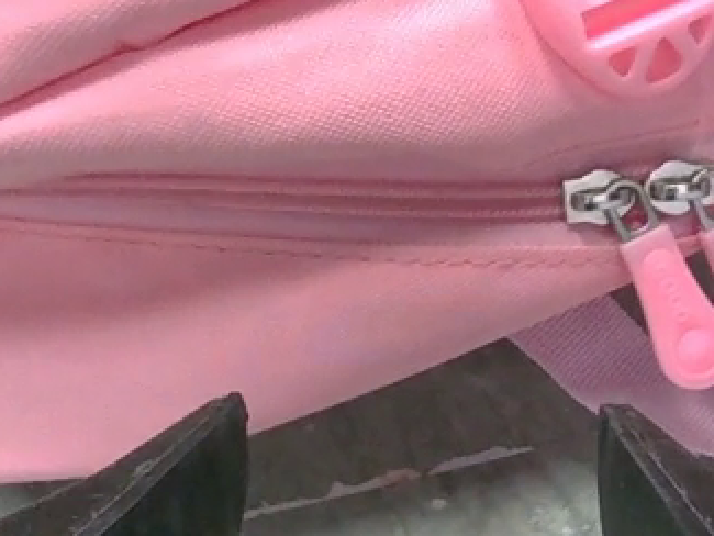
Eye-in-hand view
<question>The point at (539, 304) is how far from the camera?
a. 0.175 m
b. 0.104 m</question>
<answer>a. 0.175 m</answer>
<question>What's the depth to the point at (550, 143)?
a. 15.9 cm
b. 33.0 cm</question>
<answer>a. 15.9 cm</answer>
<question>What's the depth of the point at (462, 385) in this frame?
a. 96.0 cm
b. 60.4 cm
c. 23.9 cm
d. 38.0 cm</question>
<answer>c. 23.9 cm</answer>
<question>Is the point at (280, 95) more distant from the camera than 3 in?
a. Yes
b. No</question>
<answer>a. Yes</answer>
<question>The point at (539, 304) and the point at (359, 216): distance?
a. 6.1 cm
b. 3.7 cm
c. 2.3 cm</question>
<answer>b. 3.7 cm</answer>
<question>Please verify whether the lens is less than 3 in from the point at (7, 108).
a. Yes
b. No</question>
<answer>b. No</answer>
